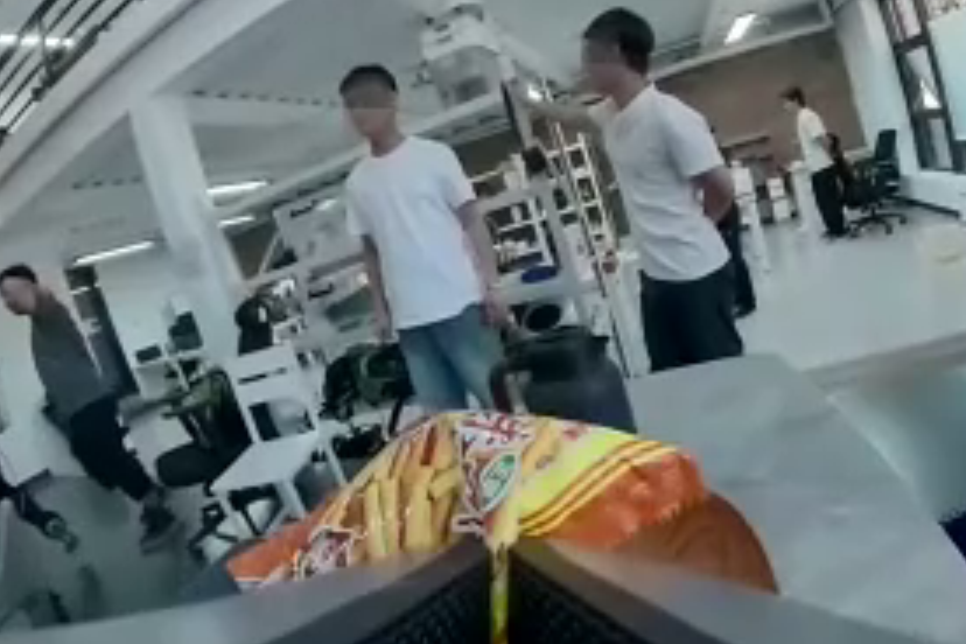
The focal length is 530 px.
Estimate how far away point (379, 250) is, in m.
1.905
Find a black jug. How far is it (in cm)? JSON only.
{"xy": [565, 372], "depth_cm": 66.2}
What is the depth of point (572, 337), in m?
0.673
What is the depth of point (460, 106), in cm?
214.3
